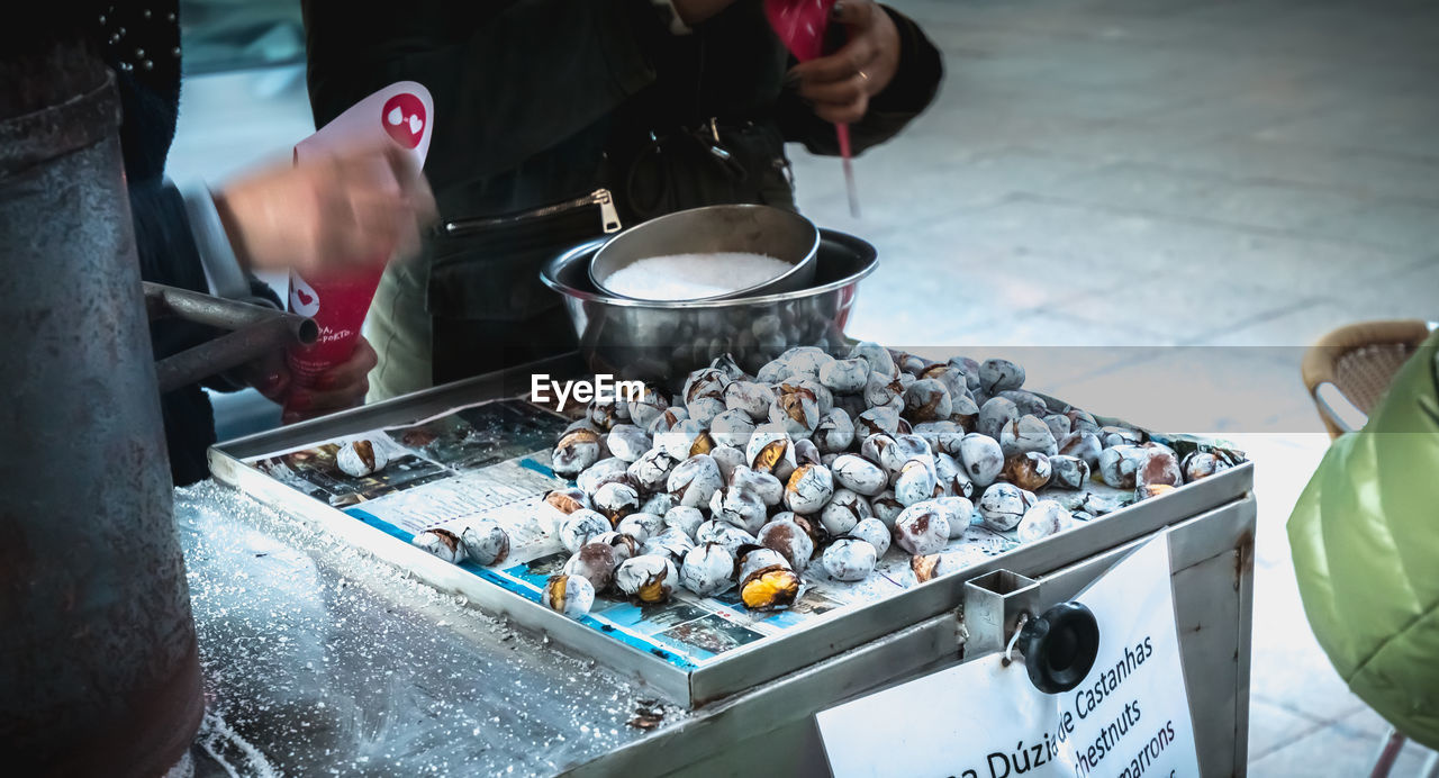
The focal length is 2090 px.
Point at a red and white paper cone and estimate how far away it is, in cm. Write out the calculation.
Location: (354, 285)
Endpoints: (299, 408), (395, 83)
Apparent size = sqrt((395 - 299)^2 + (408 - 83)^2) = 339 px
Physical size ≈ 23.9 cm
Distance = focal length * physical size / apparent size = 2090 * 23.9 / 339 = 147.3 cm
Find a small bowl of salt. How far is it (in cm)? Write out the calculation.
Location: (708, 255)
Endpoints: (590, 267), (817, 243)
Apparent size = sqrt((817 - 590)^2 + (267 - 243)^2) = 228 px
Physical size ≈ 16.2 cm
Distance = focal length * physical size / apparent size = 2090 * 16.2 / 228 = 148.5 cm
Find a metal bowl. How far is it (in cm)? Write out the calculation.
Location: (707, 323)
Endpoints: (575, 331), (853, 302)
Apparent size = sqrt((853 - 575)^2 + (331 - 302)^2) = 280 px
Physical size ≈ 18.9 cm
Distance = focal length * physical size / apparent size = 2090 * 18.9 / 280 = 141.1 cm
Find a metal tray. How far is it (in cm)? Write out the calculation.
Location: (649, 665)
Endpoints: (217, 478), (1247, 492)
Apparent size = sqrt((1247 - 217)^2 + (492 - 478)^2) = 1030 px
Physical size ≈ 59.8 cm
Distance = focal length * physical size / apparent size = 2090 * 59.8 / 1030 = 121.3 cm
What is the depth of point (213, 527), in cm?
131.4
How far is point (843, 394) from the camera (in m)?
1.367
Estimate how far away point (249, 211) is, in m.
1.394
